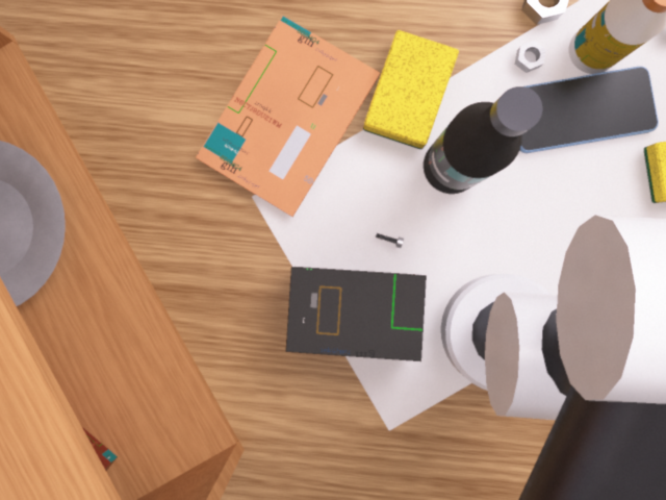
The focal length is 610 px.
I need to know: is the phone at [592, 109] over 400 millimetres from the camera? Answer: yes
How far is the nut at [536, 51] from me, looking through this camera, in mm? Answer: 640 millimetres
What is the distance between the camera and the box at [356, 314], in mm? Answer: 575 millimetres
Distance of the surface at [598, 139] from camera < 1000 millimetres? Answer: yes
Guess how far the surface at [459, 151] is from the lens. Measure in mm. Answer: 495 millimetres
How far away from the viewer does the surface at [379, 275] sit, in mm? Answer: 576 millimetres
